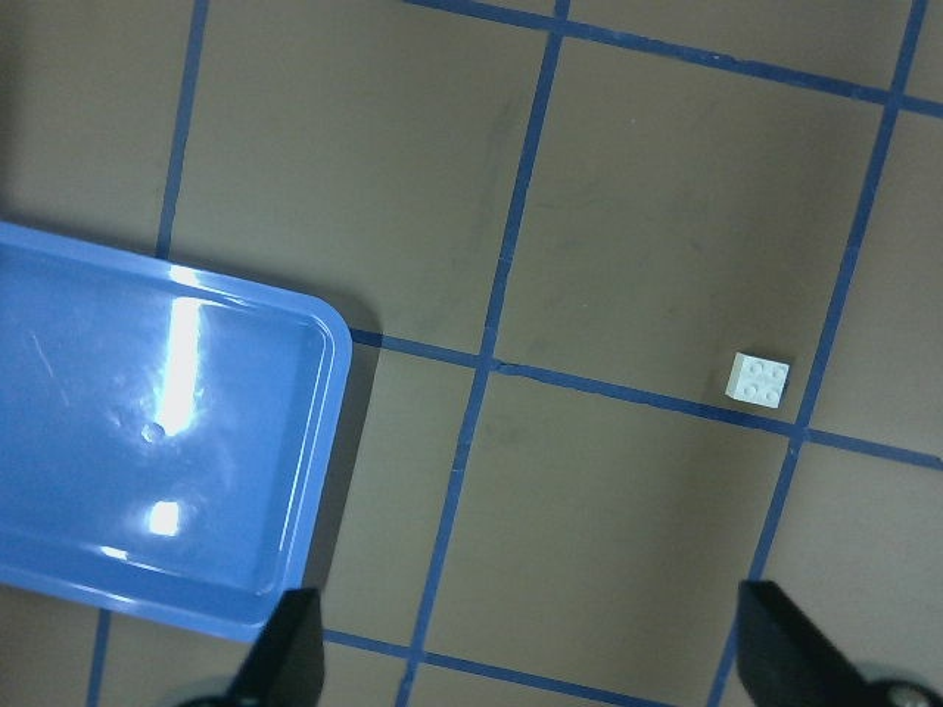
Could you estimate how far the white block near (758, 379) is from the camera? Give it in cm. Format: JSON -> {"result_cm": 47.9}
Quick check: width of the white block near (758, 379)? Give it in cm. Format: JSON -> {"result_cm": 3.6}
